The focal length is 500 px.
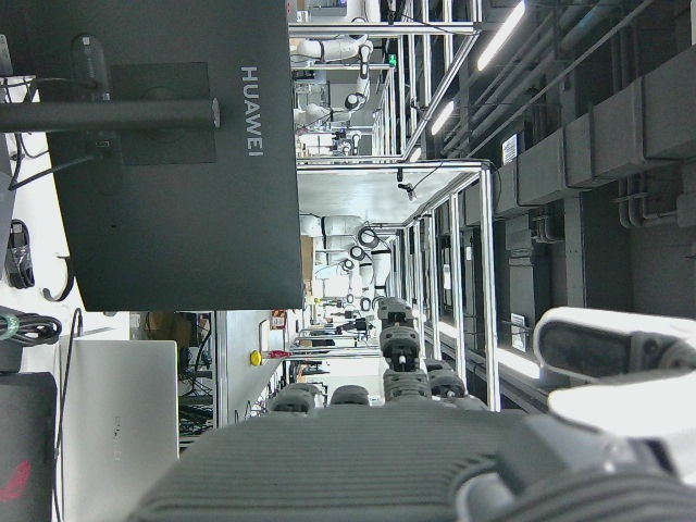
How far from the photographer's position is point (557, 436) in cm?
7.4

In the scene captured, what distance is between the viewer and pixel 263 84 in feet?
2.061

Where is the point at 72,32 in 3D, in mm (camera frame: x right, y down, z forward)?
(-337, -283, 611)

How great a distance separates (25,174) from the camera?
2.360 feet

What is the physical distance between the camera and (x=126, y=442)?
0.808 meters

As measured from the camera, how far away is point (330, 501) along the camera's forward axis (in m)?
0.079

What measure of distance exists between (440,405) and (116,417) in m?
0.820

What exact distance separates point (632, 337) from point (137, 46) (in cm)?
65.6

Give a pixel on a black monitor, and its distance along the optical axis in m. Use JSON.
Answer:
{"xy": [163, 164], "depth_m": 0.657}

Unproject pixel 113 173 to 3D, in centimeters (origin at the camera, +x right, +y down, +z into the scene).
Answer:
(-31.0, -12.0, 66.2)

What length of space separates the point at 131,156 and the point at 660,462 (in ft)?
2.257

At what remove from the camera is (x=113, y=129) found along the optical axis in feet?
1.893

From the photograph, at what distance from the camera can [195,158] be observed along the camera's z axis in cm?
65.3

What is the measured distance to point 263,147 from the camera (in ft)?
2.131

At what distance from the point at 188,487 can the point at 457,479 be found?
1.75 inches

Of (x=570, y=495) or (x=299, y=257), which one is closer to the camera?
(x=570, y=495)

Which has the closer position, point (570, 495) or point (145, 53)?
point (570, 495)

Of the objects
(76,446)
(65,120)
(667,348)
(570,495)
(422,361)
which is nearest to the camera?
(570,495)
